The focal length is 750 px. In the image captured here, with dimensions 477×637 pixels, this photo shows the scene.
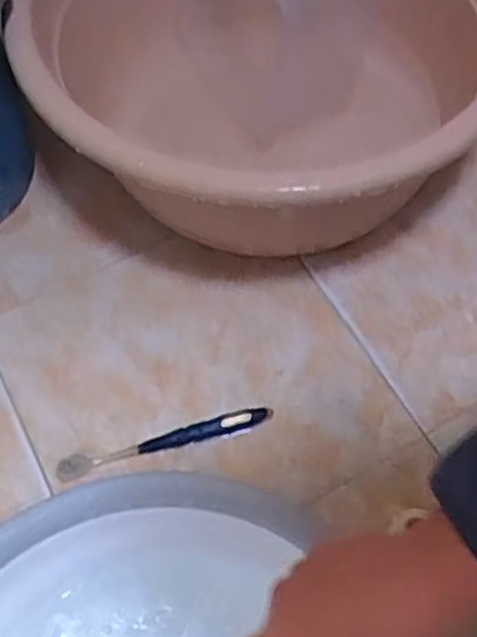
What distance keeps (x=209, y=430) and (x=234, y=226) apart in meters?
0.19

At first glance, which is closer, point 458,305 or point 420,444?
point 420,444

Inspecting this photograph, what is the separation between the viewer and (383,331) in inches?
28.30

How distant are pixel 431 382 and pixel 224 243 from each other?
0.23 metres

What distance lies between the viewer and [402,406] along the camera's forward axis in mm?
672

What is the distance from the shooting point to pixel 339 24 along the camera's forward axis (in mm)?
722

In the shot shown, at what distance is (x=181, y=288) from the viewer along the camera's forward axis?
28.12 inches

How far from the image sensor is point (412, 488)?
630 mm

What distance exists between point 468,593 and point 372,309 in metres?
0.40

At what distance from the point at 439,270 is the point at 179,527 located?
0.38 meters

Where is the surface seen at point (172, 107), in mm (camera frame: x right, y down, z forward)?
(-67, -214, 768)

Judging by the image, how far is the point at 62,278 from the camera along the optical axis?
28.54 inches

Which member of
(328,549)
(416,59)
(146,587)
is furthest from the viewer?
(416,59)

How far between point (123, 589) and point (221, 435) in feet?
0.50

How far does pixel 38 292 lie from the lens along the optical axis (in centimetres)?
72.1

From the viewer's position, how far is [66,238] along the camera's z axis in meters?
0.75

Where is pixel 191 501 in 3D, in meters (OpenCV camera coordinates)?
(-0.031, 0.122, 0.511)

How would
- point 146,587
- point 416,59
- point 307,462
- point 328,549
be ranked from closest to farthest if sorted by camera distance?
1. point 328,549
2. point 146,587
3. point 307,462
4. point 416,59

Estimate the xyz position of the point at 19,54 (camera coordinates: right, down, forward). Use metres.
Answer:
(-0.173, -0.209, 0.602)

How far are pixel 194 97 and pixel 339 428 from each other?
355 millimetres

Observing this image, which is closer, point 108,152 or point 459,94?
point 108,152

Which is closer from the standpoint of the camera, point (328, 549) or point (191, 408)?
point (328, 549)

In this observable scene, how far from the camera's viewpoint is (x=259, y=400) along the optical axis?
0.67 meters
